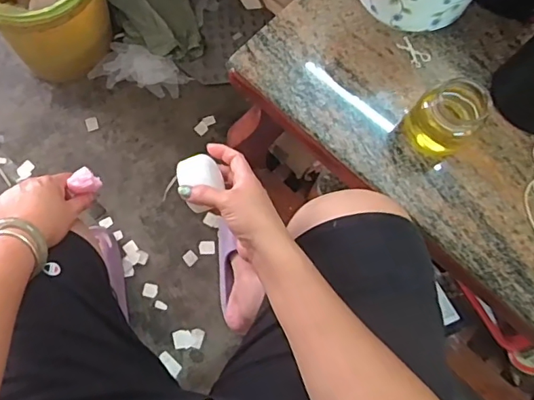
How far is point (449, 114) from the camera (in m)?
0.57
